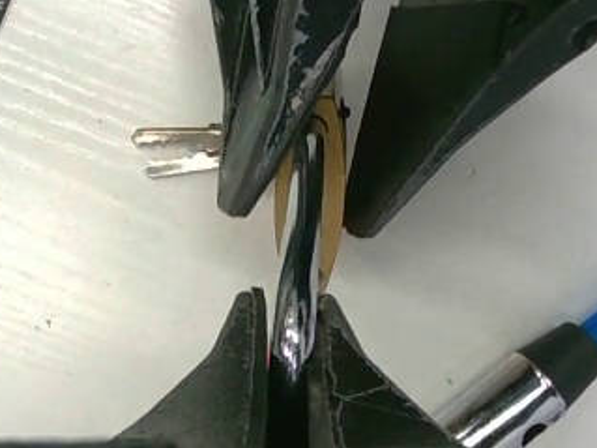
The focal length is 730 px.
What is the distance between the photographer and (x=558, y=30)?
140 millimetres

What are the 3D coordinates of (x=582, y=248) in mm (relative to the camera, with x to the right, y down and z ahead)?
(98, 8, 250)

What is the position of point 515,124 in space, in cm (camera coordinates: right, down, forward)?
(7.2, -3.3, 24.2)

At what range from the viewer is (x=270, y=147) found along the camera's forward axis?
154mm

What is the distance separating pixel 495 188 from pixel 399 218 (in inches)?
1.35

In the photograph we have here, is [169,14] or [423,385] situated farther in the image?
[423,385]

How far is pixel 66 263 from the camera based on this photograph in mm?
219

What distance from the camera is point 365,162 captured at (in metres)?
0.191

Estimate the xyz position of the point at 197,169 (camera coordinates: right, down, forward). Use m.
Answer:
(-0.031, -0.017, 0.224)

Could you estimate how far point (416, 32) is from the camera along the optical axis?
17.9 centimetres

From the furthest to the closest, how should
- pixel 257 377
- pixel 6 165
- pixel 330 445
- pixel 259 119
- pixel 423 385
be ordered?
pixel 423 385, pixel 6 165, pixel 259 119, pixel 257 377, pixel 330 445

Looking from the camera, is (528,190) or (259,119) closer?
(259,119)

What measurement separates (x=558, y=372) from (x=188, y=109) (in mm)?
140

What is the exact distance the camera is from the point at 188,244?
225 mm

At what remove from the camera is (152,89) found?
22.0 cm

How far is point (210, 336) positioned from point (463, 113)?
111mm

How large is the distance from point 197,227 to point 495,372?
0.108m

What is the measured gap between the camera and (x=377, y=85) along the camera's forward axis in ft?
0.630

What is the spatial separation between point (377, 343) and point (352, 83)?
3.31 inches

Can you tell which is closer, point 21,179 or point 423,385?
point 21,179

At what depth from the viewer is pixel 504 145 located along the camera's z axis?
0.794ft

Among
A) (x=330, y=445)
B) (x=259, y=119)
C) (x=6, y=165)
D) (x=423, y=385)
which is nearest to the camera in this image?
(x=330, y=445)

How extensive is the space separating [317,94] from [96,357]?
0.121 meters
